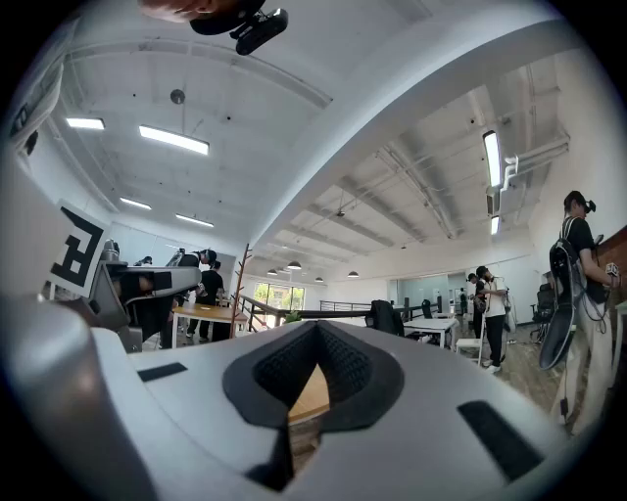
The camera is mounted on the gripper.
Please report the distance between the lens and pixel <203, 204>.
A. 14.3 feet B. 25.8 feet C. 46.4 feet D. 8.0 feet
A
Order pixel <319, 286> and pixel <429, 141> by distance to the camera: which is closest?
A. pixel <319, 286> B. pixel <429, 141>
B
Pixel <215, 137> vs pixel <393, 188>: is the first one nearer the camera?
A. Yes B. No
A
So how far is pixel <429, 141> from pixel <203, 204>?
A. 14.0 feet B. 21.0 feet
B
